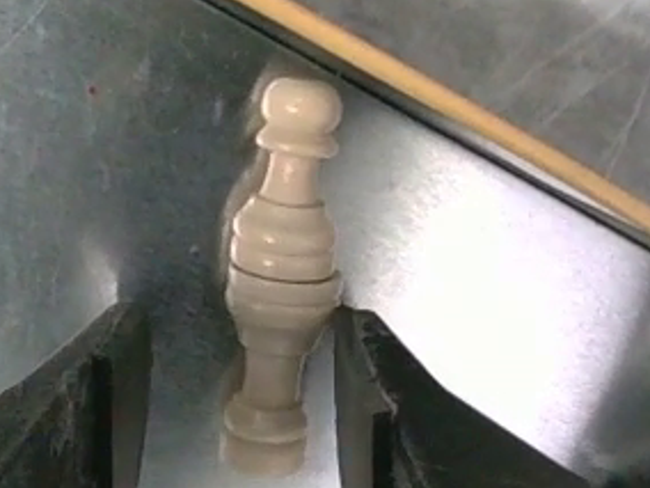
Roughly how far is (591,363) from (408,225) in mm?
40

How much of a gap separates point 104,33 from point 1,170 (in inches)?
1.02

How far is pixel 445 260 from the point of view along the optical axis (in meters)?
0.161

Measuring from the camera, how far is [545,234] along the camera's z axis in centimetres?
16.3

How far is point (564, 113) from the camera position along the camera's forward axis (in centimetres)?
16.3

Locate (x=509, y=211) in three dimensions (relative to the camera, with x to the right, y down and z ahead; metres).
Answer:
(0.029, -0.005, 0.161)

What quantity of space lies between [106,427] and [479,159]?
71mm

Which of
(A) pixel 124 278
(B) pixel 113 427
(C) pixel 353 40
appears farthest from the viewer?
(A) pixel 124 278

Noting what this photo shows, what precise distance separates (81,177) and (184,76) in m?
0.022

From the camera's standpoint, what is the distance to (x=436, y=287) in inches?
6.37

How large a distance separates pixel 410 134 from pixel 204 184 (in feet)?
0.109

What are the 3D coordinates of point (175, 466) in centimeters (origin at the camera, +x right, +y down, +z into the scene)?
(-2.4, 3.6, 16.1)

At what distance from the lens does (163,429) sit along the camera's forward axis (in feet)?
0.523

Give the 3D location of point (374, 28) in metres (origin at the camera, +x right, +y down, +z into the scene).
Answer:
(0.007, -0.034, 0.155)

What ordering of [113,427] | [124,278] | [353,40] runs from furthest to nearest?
[124,278] > [113,427] > [353,40]

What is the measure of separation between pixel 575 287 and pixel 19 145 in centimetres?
9.1

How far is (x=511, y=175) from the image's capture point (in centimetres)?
16.0

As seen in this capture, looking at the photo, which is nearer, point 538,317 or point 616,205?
point 616,205

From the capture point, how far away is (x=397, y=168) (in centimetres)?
15.7

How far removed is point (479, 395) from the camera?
0.167 m

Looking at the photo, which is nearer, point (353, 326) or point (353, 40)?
point (353, 40)

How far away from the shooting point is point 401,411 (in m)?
0.100

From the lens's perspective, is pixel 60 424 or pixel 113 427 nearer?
pixel 60 424
